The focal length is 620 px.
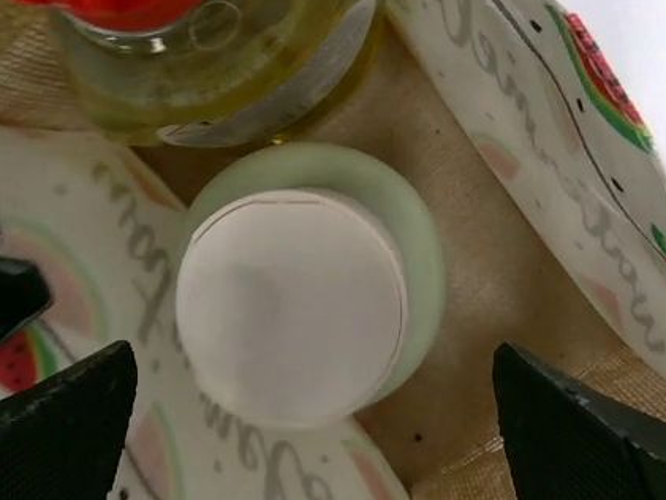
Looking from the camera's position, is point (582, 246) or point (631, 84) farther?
point (631, 84)

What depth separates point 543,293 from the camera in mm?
267

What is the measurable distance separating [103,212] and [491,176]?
0.156m

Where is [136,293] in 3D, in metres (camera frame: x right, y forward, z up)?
(-0.059, 0.185, -0.013)

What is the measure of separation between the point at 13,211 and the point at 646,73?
0.787 ft

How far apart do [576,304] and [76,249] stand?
0.658 ft

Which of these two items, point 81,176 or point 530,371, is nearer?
point 530,371

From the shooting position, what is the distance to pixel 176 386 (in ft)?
0.600

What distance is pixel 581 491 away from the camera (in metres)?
0.098

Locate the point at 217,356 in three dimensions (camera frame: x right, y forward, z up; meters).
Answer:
(-0.023, 0.124, -0.021)

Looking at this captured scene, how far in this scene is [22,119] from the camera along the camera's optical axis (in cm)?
17.2

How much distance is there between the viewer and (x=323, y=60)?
0.178m

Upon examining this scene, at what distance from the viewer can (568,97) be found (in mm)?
132

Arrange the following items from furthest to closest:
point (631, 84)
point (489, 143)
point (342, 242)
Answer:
point (631, 84)
point (489, 143)
point (342, 242)

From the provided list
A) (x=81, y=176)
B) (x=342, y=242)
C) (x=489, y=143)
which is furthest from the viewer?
(x=489, y=143)

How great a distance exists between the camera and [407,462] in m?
0.279

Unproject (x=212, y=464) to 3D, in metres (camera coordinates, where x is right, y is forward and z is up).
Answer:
(-0.036, 0.181, -0.063)

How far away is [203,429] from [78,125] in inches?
4.00

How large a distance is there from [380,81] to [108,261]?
0.138m

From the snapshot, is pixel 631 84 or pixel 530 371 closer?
pixel 530 371

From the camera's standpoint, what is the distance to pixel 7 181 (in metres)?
0.160

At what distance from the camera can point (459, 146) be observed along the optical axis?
26.2cm

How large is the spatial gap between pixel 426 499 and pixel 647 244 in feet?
0.528
